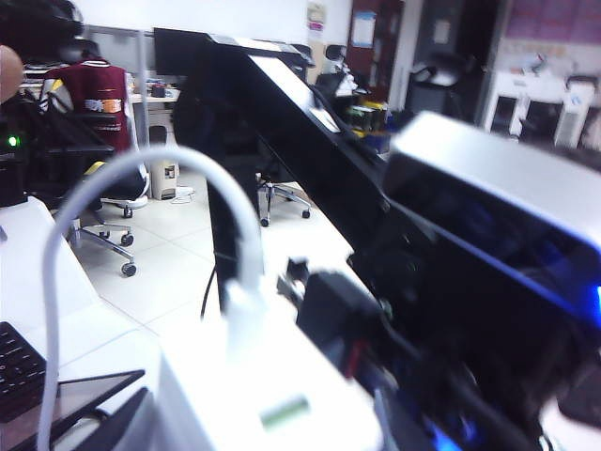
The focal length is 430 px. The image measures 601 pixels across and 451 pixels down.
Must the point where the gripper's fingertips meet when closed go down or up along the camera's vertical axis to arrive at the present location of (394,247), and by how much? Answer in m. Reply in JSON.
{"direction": "up", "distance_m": 0.023}

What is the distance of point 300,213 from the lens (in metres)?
3.20

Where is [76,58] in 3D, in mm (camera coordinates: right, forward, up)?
(-1158, 2166, 835)

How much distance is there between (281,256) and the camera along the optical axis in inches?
99.73

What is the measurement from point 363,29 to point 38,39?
13.416 ft

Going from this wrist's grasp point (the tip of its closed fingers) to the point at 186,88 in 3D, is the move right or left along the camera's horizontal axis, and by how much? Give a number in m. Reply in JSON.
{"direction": "left", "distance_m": 0.094}

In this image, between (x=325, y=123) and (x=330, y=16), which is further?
(x=330, y=16)

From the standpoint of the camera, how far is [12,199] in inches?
27.27

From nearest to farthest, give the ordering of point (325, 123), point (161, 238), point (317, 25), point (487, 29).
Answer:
point (325, 123), point (161, 238), point (317, 25), point (487, 29)

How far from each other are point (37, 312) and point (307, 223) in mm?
2434

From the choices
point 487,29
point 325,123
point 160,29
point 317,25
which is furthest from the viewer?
point 487,29

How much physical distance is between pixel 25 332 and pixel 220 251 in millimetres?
405

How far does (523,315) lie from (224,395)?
0.345ft

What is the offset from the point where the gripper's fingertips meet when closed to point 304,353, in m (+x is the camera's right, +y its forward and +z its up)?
(0.009, 0.005, 0.007)

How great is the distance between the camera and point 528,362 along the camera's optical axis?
14.7 cm

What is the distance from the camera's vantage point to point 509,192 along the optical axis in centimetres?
10.5

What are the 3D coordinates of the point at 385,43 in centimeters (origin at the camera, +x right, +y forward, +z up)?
(102.7, 554.4, 233.1)

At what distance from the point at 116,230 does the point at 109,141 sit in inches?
20.28

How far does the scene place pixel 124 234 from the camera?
243.4 cm

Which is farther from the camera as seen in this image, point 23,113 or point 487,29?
point 487,29

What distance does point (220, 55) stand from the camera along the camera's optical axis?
1.138ft

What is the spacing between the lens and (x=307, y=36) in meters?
4.60

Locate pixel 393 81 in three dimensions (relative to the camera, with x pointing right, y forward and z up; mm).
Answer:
(1197, 5835, 1945)

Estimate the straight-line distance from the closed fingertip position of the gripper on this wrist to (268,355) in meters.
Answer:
0.007

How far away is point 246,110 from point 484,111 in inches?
226.30

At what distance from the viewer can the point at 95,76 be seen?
2.20 metres
